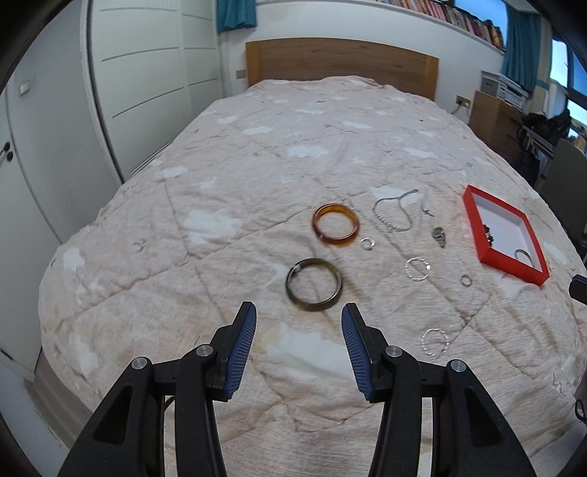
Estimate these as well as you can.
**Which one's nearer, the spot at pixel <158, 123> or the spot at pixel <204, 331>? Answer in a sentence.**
The spot at pixel <204, 331> is the nearer one.

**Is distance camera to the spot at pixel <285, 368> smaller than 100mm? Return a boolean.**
false

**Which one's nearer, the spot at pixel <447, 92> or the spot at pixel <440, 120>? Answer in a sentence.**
The spot at pixel <440, 120> is nearer.

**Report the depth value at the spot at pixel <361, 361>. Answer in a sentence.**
I'd estimate 74mm.

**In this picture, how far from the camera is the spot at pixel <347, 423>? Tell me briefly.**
About 168mm.

